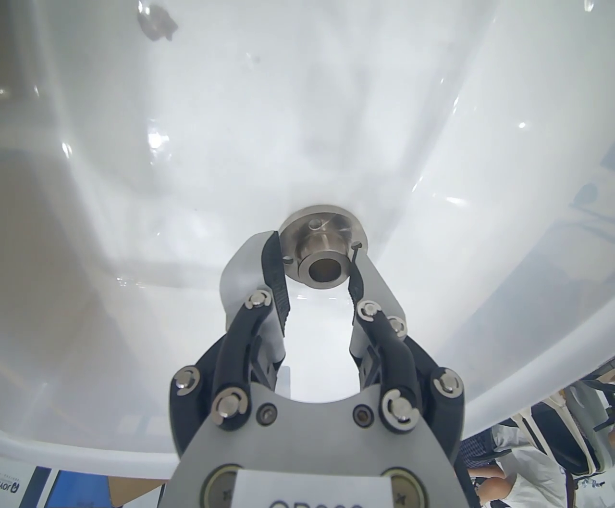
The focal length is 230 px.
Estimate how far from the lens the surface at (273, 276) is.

Roughly 11 cm

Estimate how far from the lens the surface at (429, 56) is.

Roughly 9 cm

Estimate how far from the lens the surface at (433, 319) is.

Roughly 21 cm

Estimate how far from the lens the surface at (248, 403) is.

Roughly 6 cm

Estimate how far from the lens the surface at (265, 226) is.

Roughly 13 cm

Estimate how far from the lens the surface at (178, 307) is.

Roughly 17 cm

